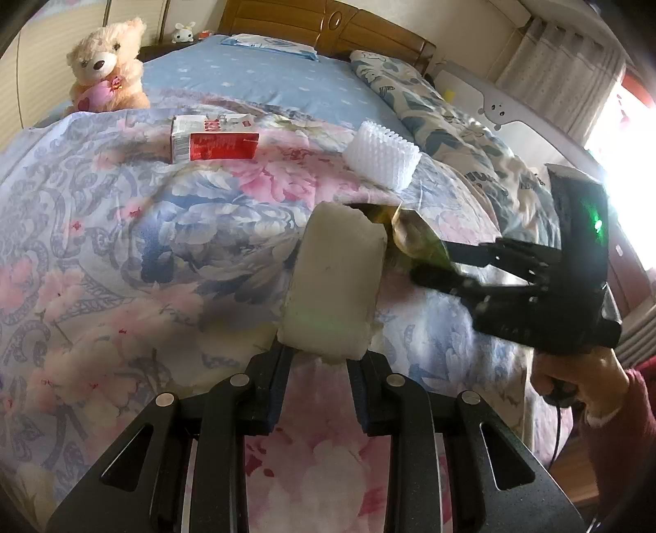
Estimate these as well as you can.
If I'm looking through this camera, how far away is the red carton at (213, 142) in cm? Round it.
about 20 centimetres
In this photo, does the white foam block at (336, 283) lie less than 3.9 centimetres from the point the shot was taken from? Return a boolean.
false
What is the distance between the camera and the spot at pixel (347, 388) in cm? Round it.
about 13 centimetres
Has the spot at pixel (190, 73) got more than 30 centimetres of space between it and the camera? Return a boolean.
true
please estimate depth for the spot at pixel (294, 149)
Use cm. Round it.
about 26 centimetres
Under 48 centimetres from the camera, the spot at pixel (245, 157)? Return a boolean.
true
